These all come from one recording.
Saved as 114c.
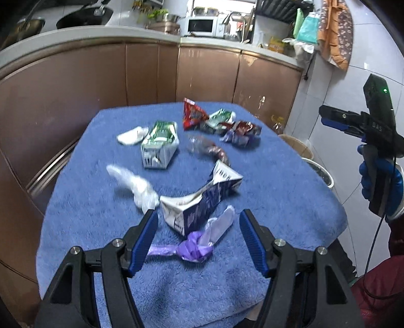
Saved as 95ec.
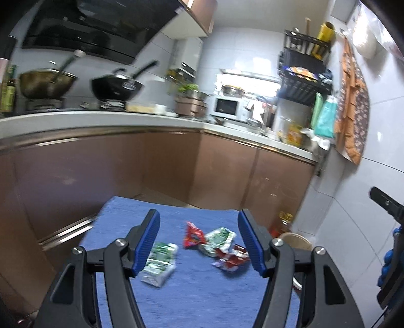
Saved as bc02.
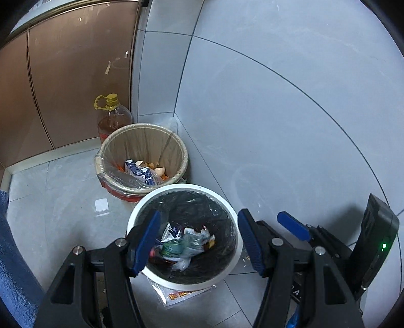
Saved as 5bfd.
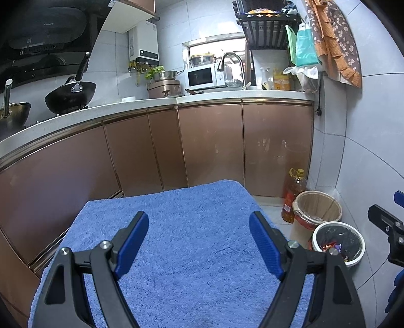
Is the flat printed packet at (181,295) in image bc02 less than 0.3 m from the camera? no
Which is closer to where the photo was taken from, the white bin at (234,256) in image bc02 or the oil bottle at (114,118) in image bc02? the white bin
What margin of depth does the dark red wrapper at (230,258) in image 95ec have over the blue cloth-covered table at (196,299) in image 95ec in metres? 0.092 m
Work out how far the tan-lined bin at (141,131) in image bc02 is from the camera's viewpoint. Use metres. 0.521 m
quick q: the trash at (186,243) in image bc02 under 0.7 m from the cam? yes
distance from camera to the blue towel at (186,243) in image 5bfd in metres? 0.304 m
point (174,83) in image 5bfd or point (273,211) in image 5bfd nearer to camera point (273,211) in image 5bfd
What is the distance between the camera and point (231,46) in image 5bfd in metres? 1.304 m
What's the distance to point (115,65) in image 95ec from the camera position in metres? 0.836 m
